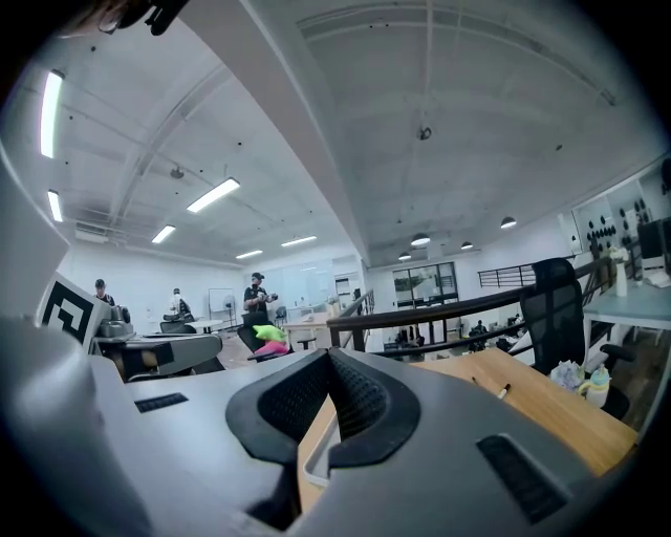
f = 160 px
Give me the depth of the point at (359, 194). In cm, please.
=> ~388.2 cm
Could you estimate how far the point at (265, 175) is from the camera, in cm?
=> ~287.3 cm
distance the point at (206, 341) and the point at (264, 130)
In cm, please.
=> ~294.0 cm
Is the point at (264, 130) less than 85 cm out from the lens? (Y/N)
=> N
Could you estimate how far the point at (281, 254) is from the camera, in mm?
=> ~6099 mm
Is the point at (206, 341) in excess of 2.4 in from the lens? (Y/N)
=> Y
